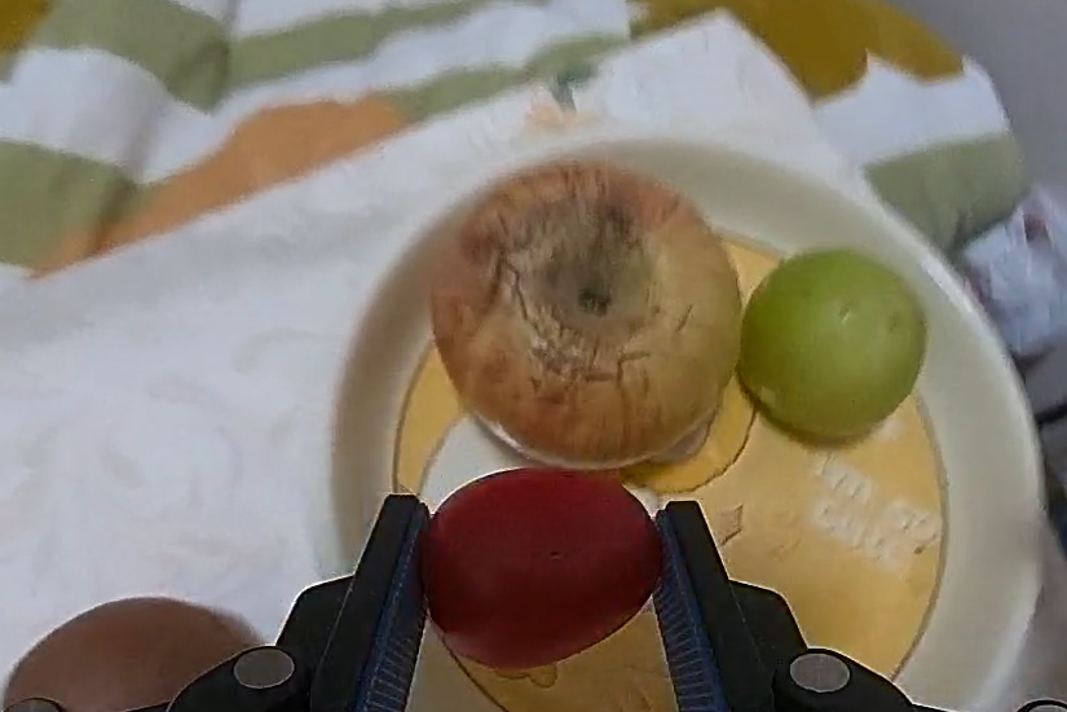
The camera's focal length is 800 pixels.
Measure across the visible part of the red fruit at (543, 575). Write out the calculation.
Real span ≈ 2.8 cm
Edge pixels: (518, 470), (564, 658)
Span in pixels = √((564 − 518)² + (658 − 470)²) = 194 px
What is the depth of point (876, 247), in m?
0.234
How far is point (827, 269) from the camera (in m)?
0.201
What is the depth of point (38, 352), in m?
0.204
